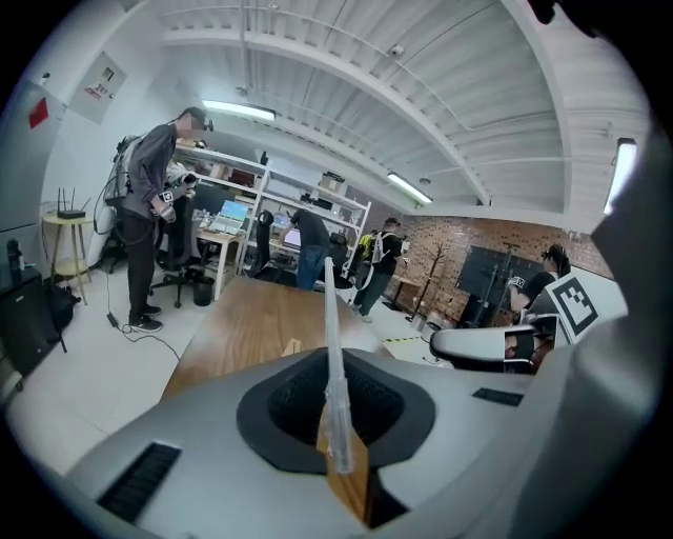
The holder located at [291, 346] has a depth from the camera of 0.301 meters.
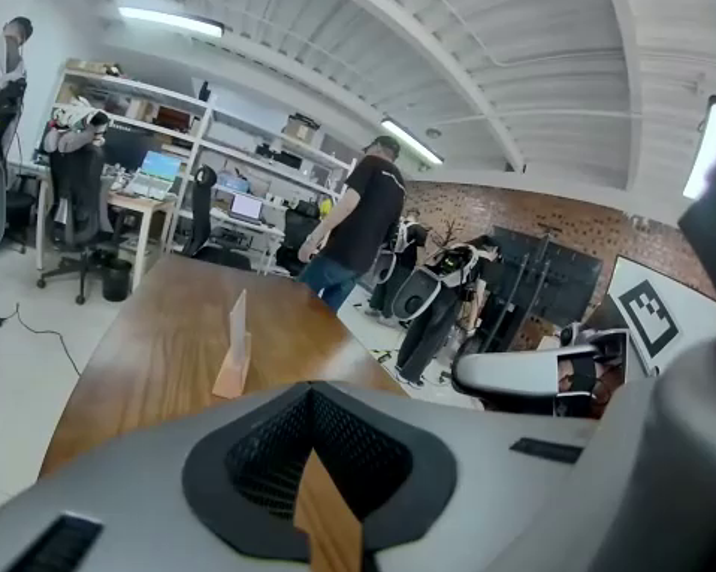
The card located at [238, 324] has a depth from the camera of 0.297 meters.
